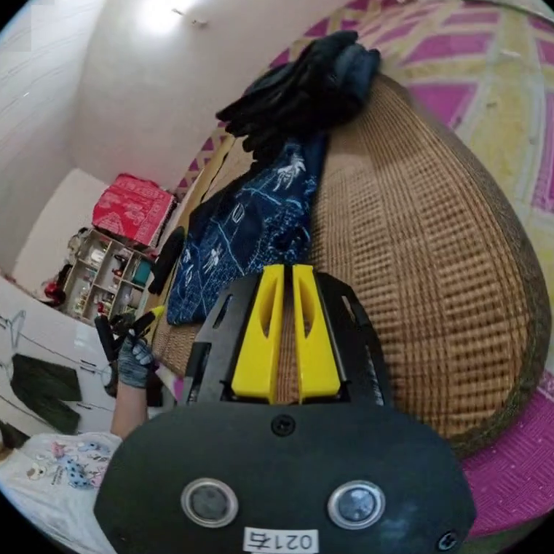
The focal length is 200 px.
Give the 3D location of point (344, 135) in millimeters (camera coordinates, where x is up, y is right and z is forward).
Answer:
(210, 98, 250)

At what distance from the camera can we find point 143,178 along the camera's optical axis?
2.422m

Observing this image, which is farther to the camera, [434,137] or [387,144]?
[387,144]

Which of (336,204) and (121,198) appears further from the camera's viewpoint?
(121,198)

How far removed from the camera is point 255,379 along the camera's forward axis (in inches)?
2.53

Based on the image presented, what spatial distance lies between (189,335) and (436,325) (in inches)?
16.60

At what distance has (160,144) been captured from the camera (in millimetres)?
1904

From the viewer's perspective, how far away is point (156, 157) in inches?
81.95

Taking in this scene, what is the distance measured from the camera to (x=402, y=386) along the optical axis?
0.351 feet

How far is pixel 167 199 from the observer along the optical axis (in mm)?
2563

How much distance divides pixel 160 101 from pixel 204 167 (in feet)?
2.907

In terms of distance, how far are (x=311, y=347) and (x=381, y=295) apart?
0.097 metres

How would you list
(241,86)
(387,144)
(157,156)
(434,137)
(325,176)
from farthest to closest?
(157,156) → (241,86) → (325,176) → (387,144) → (434,137)

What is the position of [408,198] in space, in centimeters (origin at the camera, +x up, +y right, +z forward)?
(6.7, 11.4, 14.7)

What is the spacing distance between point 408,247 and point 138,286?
3004mm

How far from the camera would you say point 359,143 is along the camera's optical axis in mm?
219

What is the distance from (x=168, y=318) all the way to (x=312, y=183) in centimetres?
48.8

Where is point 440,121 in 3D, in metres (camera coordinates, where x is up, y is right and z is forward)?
(0.162, 0.169, 0.133)

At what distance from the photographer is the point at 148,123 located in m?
1.641

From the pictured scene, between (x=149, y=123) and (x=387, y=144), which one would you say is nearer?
(x=387, y=144)

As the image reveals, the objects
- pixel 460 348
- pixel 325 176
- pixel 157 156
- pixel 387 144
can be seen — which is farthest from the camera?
pixel 157 156

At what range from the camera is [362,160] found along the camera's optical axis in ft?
0.679

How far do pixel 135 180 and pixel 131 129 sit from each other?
828 mm
